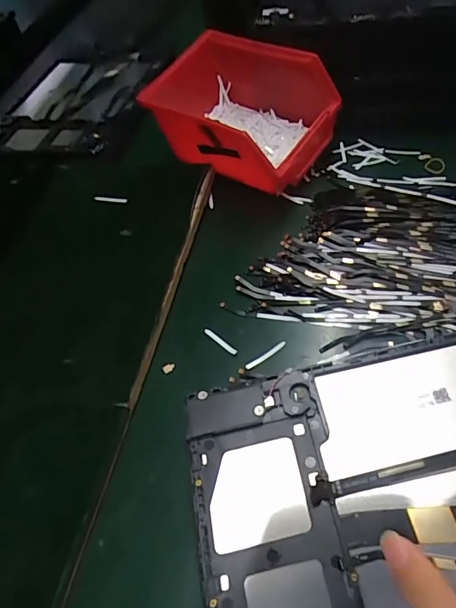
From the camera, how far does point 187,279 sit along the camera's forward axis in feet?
1.11

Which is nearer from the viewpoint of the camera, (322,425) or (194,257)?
(322,425)

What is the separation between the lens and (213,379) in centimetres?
28.7

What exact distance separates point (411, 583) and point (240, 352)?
0.17m

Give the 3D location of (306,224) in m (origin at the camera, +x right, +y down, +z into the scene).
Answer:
(0.068, -0.066, 0.360)

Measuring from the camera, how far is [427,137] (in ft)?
1.30

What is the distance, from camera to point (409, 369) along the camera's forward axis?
21.5cm

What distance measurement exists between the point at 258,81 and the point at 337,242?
0.617ft

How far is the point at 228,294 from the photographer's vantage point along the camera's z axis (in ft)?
1.07

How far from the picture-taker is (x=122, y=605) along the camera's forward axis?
0.723 feet

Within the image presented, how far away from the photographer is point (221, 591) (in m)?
0.17

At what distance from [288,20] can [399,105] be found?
0.12 metres

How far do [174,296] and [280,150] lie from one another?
0.18 metres

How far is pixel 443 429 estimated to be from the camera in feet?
0.63

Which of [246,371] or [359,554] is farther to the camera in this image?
[246,371]

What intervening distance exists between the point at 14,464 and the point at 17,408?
0.04m

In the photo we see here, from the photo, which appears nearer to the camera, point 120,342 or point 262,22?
point 120,342

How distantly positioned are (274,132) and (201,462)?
1.061 feet

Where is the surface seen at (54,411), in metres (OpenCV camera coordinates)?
(-0.104, 0.066, 0.280)

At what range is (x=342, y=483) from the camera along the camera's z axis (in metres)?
0.18

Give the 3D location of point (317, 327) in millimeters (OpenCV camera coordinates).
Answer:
(64, 16, 297)

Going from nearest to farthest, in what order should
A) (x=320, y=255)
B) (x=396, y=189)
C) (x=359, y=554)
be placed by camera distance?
(x=359, y=554), (x=320, y=255), (x=396, y=189)

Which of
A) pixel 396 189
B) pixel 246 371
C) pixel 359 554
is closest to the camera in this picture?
pixel 359 554
